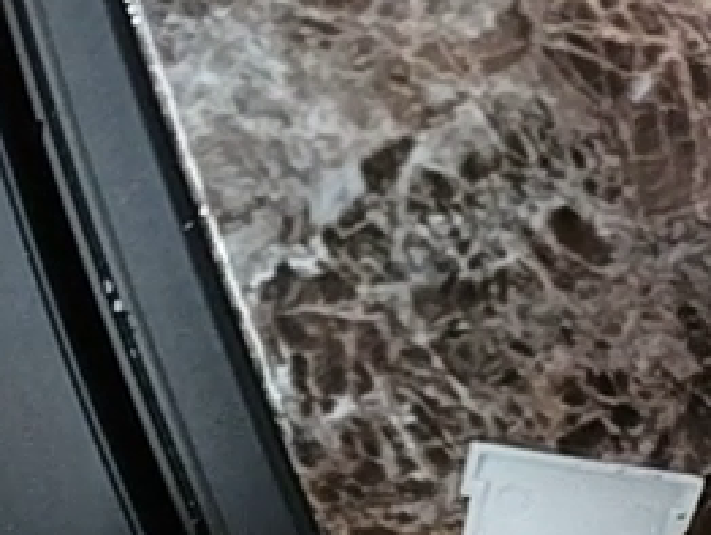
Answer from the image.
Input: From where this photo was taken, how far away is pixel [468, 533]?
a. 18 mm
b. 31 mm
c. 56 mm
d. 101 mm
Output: d
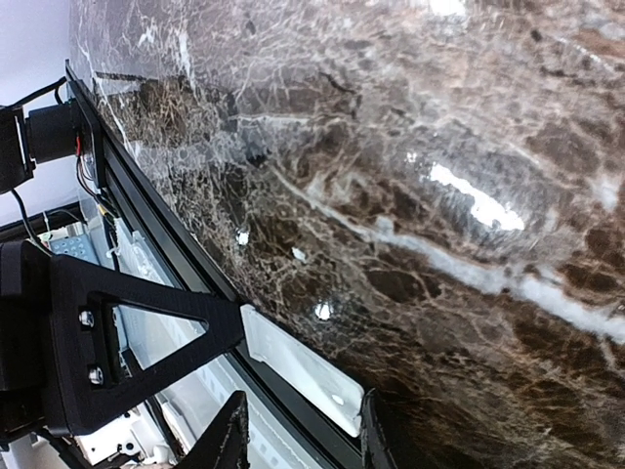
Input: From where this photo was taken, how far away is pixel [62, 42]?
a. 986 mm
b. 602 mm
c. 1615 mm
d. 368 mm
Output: d
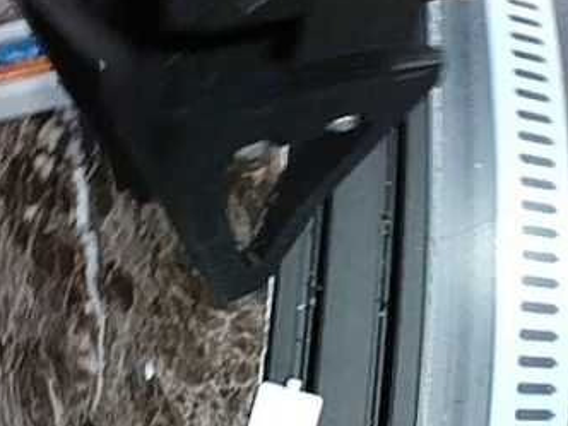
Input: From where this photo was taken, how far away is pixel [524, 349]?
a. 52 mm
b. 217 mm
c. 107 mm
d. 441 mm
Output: b
